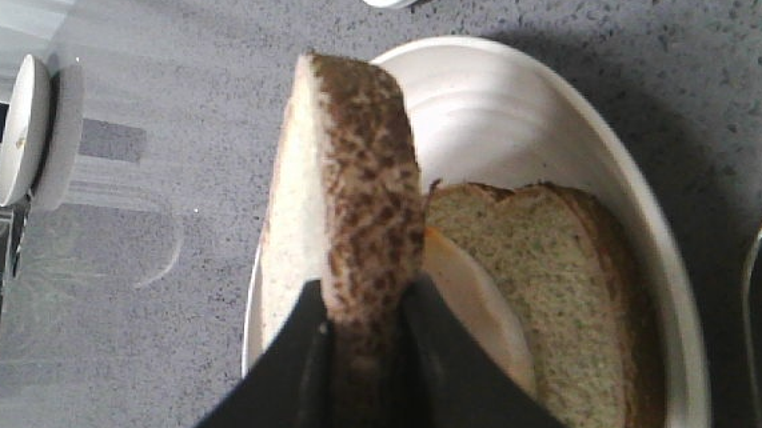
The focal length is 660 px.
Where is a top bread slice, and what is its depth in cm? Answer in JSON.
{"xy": [553, 248], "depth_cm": 16.5}
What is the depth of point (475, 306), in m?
0.176
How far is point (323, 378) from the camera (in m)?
0.084
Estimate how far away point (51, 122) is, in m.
0.878
